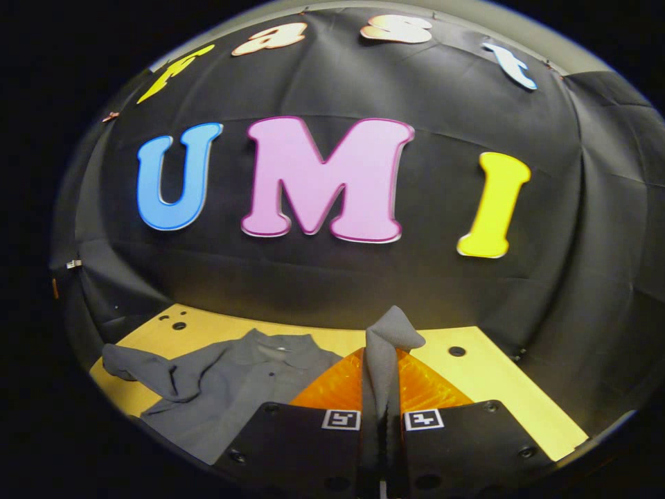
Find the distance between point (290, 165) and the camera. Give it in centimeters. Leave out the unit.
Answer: 42.7
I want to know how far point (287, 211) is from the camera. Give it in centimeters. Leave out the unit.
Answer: 46.8
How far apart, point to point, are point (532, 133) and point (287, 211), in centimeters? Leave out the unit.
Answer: 69.4
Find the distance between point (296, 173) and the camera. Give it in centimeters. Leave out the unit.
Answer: 43.3
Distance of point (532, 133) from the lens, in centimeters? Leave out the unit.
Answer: 33.4
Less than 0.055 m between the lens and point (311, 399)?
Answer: no
